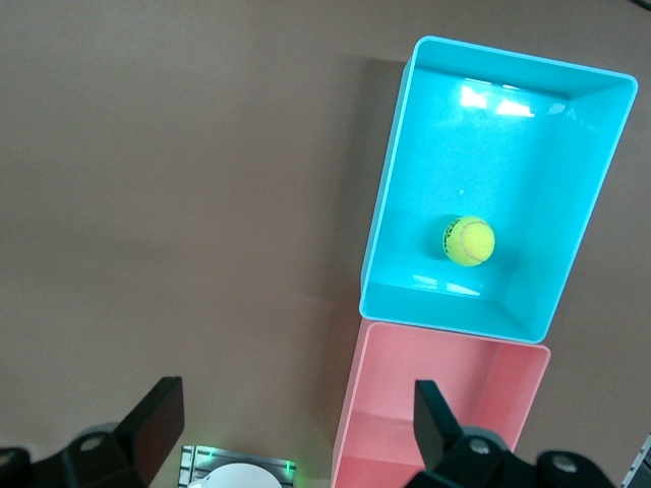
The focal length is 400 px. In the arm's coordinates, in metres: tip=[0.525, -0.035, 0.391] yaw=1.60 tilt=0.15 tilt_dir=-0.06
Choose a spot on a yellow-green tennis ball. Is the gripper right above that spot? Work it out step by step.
Yellow-green tennis ball: at (467, 240)
Going straight down, the gripper lands at: (320, 213)
Offset right in the picture ~ 0.186 m
Offset up in the picture ~ -0.027 m
Picture right, in the arm's axes = (cos(yaw), sin(yaw)) = (cos(1.60), sin(1.60)) = (-0.029, 1.000)
Picture up, in the arm's axes = (-sin(yaw), cos(yaw)) = (-1.000, -0.029)
Move = offset right * picture right + offset up * picture up = 0.186 * (-0.029, 1.000) + (-0.027) * (-1.000, -0.029) = (0.022, 0.187) m
New position = tip + move = (0.525, -0.035) + (0.022, 0.187) = (0.547, 0.152) m
Distance to move = sqrt(0.022**2 + 0.187**2) = 0.188 m
Lined up (within 0.02 m)? 0.188 >= 0.02, so no
